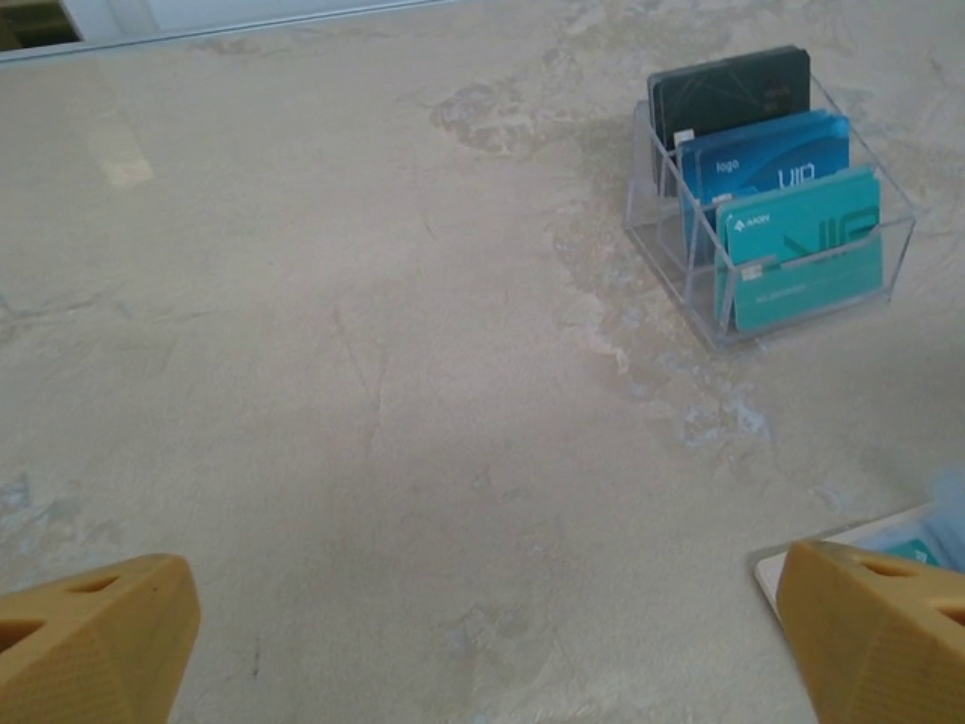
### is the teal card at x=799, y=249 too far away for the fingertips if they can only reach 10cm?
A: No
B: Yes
B

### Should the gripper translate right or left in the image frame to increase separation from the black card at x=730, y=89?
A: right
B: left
B

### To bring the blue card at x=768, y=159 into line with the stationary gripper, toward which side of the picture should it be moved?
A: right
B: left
B

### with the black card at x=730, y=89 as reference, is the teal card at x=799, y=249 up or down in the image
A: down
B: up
A

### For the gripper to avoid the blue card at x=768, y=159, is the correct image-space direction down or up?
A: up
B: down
B

